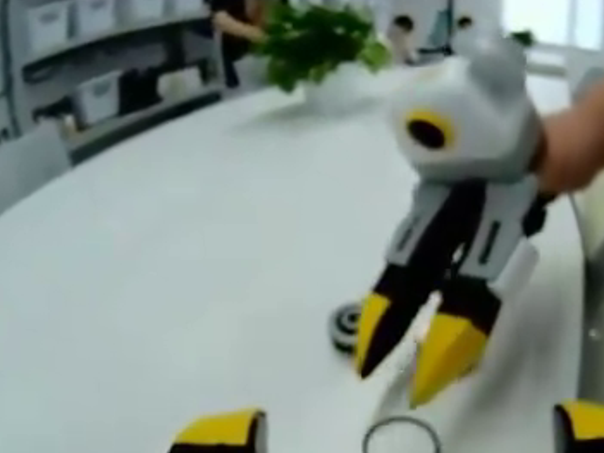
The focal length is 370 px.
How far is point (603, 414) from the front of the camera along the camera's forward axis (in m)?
0.07

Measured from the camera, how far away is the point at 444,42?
1.84 metres

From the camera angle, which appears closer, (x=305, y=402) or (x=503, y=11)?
(x=305, y=402)

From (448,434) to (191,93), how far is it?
2.53 meters

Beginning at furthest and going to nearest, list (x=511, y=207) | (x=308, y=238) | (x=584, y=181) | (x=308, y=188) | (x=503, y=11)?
(x=503, y=11)
(x=308, y=188)
(x=308, y=238)
(x=584, y=181)
(x=511, y=207)

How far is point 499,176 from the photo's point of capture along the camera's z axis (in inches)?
6.84

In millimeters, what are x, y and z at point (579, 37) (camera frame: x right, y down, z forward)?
(3339, -2579, 3244)

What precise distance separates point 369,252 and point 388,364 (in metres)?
0.14

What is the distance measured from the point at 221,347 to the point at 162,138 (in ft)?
2.80

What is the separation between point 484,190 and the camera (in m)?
0.19

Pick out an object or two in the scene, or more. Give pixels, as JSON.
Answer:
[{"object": "ring", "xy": [403, 450]}]

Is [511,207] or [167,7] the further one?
[167,7]

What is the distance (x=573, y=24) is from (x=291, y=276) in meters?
5.17

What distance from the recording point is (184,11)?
2.00 meters

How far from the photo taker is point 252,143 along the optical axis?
2.466ft

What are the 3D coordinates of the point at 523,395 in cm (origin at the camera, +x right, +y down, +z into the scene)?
(13.6, 11.0, 18.4)

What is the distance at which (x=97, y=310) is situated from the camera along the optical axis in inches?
13.58

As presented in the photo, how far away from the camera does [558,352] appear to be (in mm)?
203
